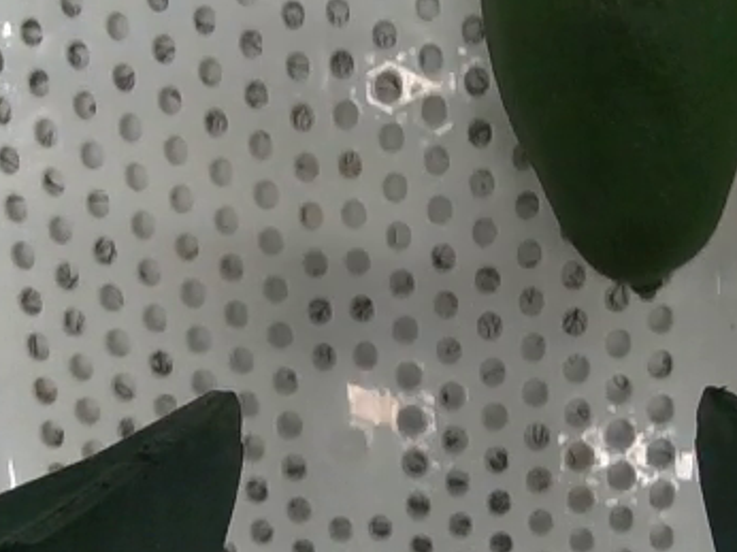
The depth of the spot at pixel [433, 369] is 21.2 cm.
Straight-line distance, the dark green avocado seen at [635, 7] to the spot at pixel [676, 455]: 11.7 cm.
The distance from the camera to the dark green avocado seen at [635, 7] comes out to 14.3 cm.
Between the spot at pixel [427, 75] and the spot at pixel [461, 13], the distance is 1.6 cm.
